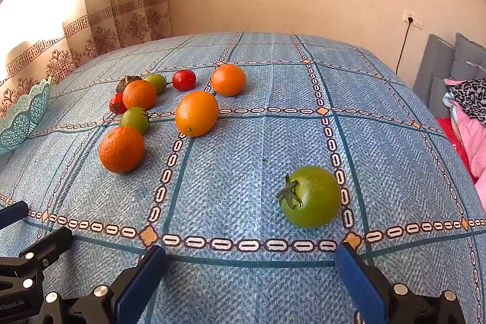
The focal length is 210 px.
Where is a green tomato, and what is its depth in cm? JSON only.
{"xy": [310, 197], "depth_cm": 9.9}
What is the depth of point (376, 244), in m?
0.107
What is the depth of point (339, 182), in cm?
13.7
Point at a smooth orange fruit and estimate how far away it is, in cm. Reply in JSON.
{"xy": [197, 112], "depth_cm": 15.1}
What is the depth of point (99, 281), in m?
0.096
